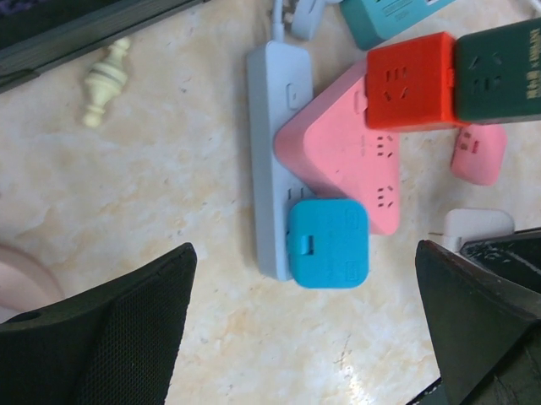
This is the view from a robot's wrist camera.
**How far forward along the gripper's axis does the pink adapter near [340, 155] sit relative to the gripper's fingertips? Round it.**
11 centimetres

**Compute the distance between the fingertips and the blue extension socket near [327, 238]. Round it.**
11 centimetres

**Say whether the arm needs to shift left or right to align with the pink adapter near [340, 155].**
right

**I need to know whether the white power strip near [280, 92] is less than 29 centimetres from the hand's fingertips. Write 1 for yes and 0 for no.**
1

